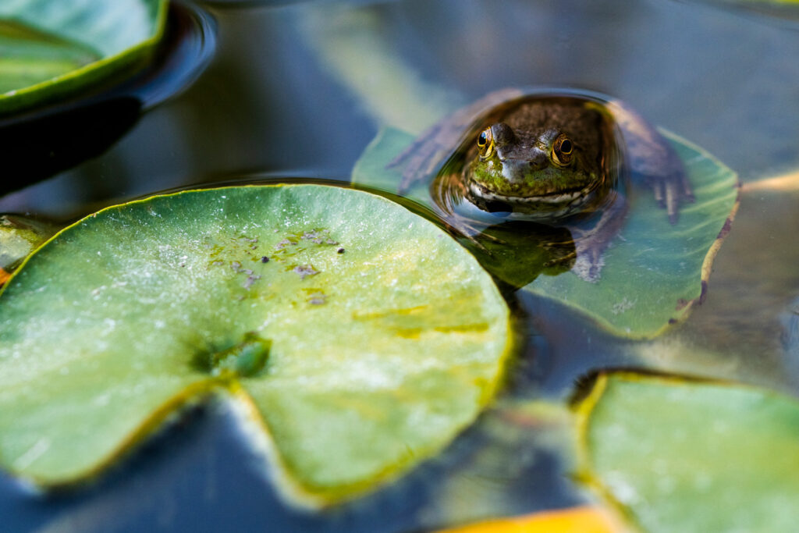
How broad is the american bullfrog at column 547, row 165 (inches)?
Approximately 2.0 in.

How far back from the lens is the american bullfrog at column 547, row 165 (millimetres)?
About 255 mm.

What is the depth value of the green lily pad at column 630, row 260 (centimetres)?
Looks like 22.8 cm.

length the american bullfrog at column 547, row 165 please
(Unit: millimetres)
close to 97 mm

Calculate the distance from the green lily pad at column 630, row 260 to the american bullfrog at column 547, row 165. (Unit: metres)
Straight line: 0.045 m.

